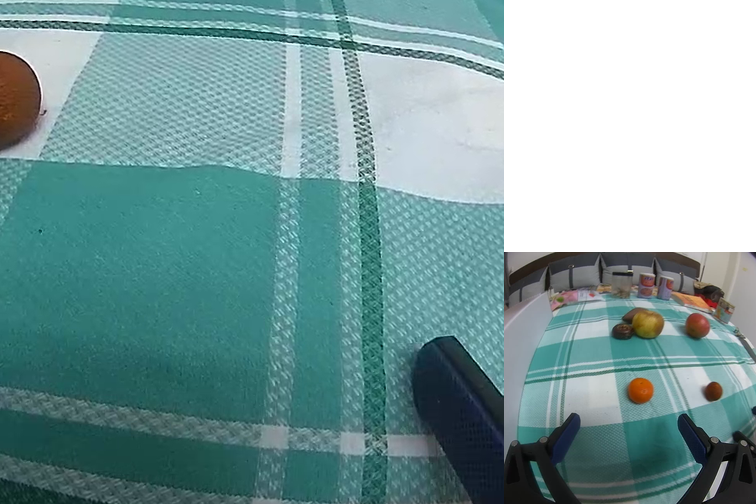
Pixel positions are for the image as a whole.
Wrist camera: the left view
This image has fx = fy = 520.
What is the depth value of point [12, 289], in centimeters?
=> Approximately 11.9 cm.
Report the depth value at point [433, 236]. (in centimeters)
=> The depth is 14.1 cm.
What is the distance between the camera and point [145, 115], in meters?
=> It's 0.161 m away.
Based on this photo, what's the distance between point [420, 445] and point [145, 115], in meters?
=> approx 0.126 m
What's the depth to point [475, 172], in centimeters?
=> Approximately 15.8 cm.
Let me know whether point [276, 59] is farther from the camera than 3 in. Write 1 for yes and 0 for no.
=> 1
